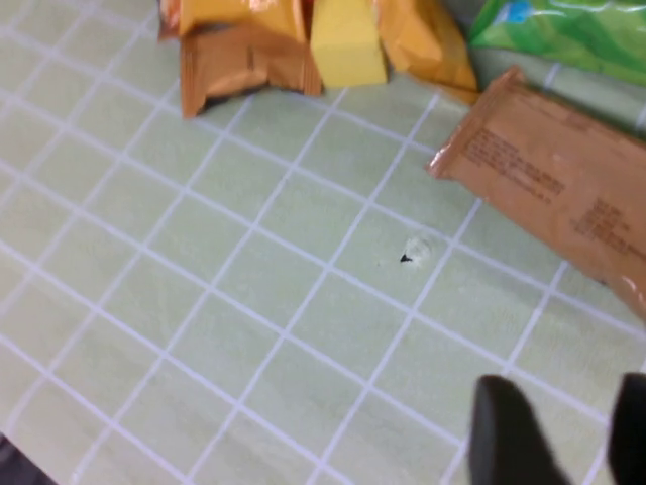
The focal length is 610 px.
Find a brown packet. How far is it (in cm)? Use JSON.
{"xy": [559, 172], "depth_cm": 25.9}
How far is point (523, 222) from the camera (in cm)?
26.5
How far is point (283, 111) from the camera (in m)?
0.34
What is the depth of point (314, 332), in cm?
29.2
